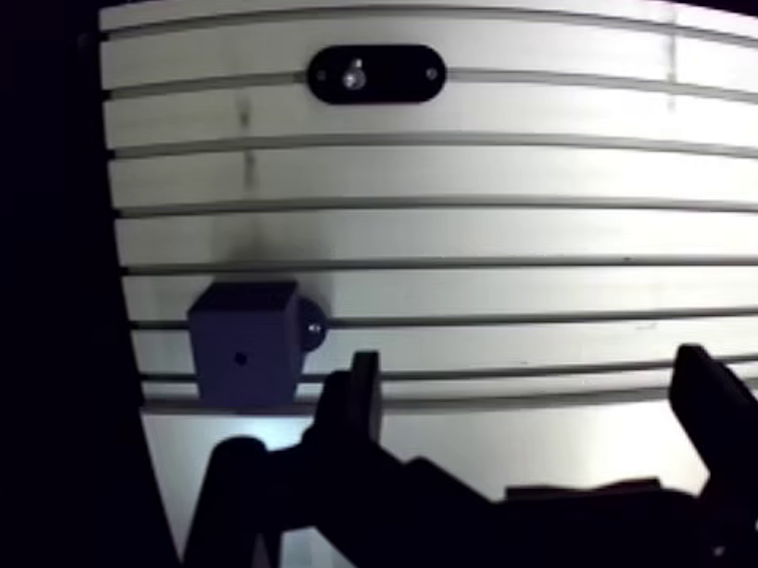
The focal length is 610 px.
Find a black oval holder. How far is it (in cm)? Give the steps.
Location: (377, 75)
Edge pixels: (304, 76), (445, 72)
Span in pixels = √((445 - 304)² + (76 - 72)²) = 141 px
Real span ≈ 10.5 cm
Distance = focal length × real span / span in pixels = 610 × 10.5 / 141 = 45.4 cm
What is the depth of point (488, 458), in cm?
54.0
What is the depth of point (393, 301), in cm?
49.9
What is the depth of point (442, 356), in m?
0.516
